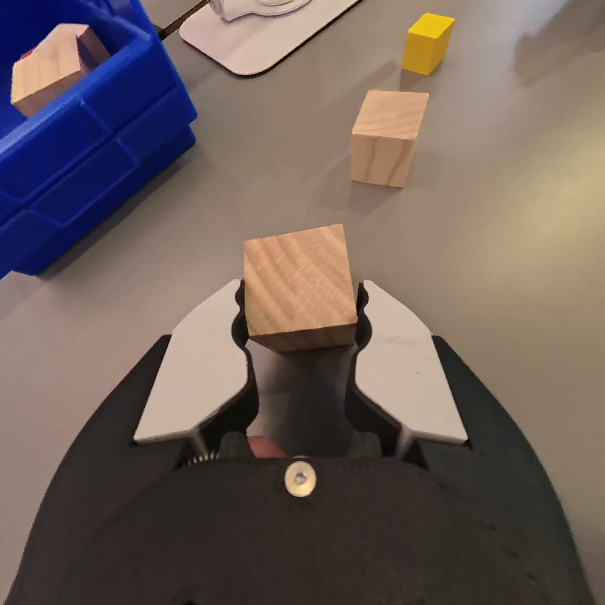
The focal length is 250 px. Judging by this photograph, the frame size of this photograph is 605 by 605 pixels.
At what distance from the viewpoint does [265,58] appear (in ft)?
0.842

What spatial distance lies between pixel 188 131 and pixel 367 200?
17.2 cm

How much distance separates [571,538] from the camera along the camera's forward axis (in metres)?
0.045

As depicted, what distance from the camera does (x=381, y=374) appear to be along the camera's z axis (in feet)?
0.247

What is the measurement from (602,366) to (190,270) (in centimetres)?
25.1

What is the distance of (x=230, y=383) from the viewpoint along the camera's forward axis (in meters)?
0.072

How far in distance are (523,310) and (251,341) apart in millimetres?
160

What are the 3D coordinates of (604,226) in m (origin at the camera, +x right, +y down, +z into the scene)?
(0.177, -0.044, 0.149)

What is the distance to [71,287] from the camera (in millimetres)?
209

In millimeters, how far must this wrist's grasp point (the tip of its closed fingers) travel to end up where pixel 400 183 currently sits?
108

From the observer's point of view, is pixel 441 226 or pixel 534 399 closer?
pixel 534 399

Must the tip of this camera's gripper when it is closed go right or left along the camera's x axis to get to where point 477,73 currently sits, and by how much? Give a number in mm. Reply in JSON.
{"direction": "right", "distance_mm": 141}

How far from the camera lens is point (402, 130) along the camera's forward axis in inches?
5.93

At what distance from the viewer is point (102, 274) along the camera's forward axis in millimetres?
207

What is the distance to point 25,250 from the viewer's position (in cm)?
18.7

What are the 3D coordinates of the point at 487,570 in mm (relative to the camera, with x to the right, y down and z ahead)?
(28, 41, 39)

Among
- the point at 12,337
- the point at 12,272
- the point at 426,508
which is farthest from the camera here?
the point at 12,272

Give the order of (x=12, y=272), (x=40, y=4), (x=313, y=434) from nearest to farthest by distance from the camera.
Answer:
(x=313, y=434)
(x=12, y=272)
(x=40, y=4)

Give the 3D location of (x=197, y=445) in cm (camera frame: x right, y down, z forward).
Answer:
(-2.6, 3.5, 6.2)

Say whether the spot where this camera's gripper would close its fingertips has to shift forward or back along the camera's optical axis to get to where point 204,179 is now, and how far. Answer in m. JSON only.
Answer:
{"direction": "forward", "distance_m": 0.079}

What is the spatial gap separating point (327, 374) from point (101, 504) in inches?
4.52

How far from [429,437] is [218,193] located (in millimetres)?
222

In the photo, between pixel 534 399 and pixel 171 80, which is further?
pixel 171 80

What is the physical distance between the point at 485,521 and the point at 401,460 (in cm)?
2.2

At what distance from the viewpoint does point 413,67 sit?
0.701 ft

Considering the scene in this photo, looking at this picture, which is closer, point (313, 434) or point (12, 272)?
point (313, 434)

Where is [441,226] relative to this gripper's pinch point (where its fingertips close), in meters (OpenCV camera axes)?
(0.092, -0.040, 0.025)
